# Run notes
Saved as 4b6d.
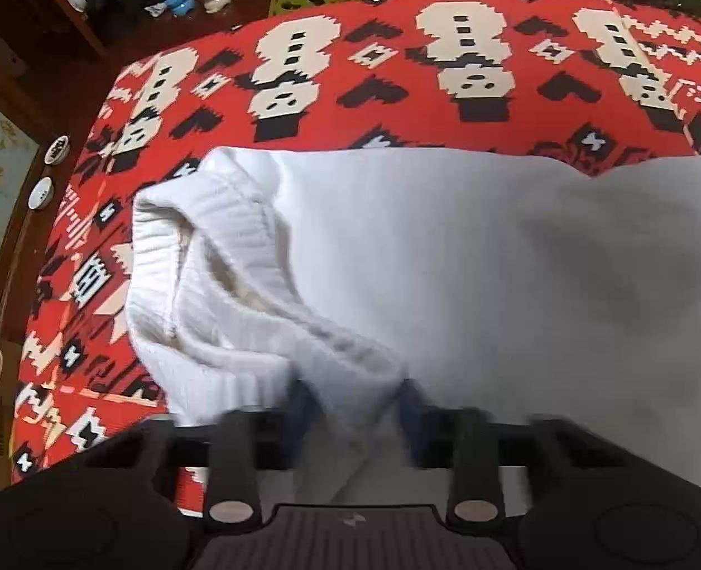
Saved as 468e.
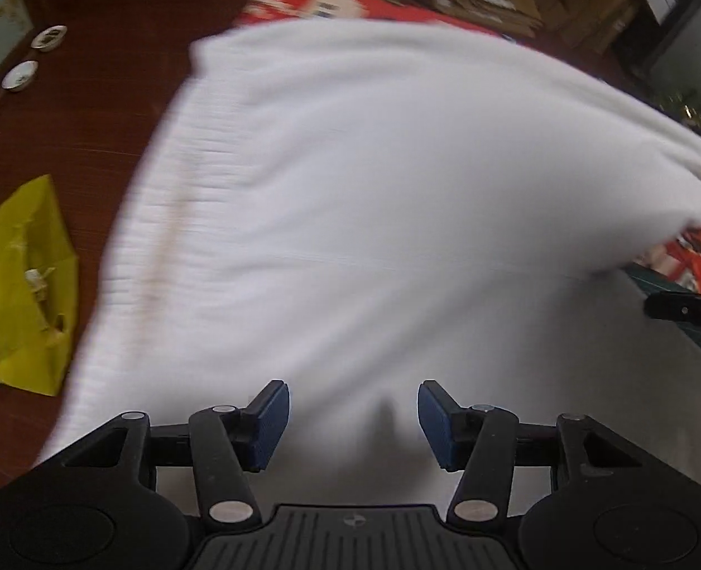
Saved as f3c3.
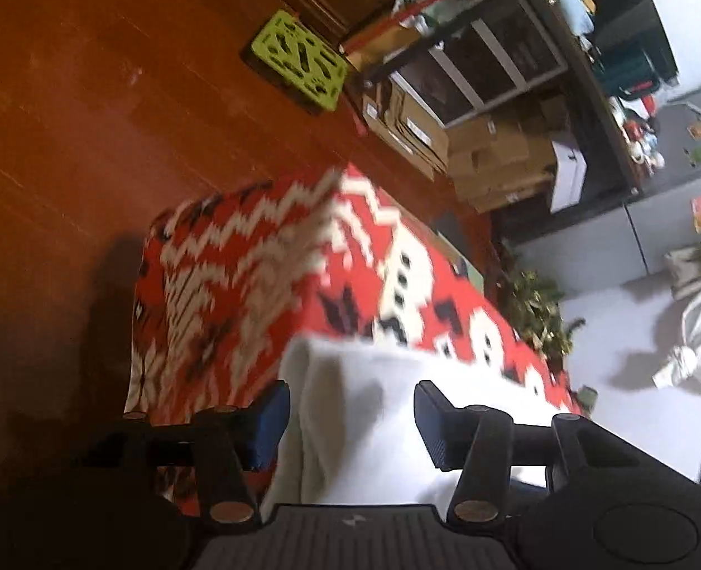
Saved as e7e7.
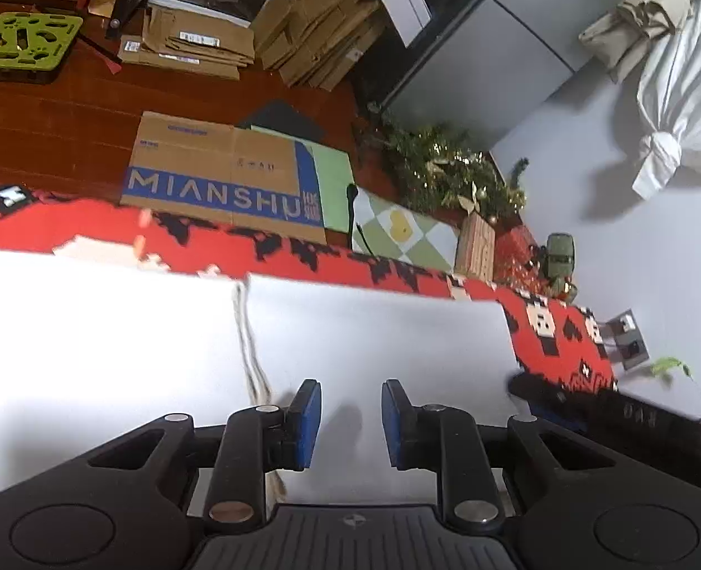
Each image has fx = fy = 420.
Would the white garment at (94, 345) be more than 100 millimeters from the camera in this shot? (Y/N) Y
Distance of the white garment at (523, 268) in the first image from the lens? Approximately 151 millimeters
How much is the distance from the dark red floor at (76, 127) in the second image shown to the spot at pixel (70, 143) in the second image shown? Approximately 55 millimeters
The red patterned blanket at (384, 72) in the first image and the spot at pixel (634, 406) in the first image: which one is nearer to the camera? The spot at pixel (634, 406) in the first image
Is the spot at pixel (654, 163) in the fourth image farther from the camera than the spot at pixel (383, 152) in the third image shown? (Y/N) N
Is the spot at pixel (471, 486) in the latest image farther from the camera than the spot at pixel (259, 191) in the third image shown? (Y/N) N
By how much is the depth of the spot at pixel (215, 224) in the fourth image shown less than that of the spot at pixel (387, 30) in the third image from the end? 55 millimeters
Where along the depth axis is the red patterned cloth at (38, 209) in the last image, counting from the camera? Approximately 171 millimeters
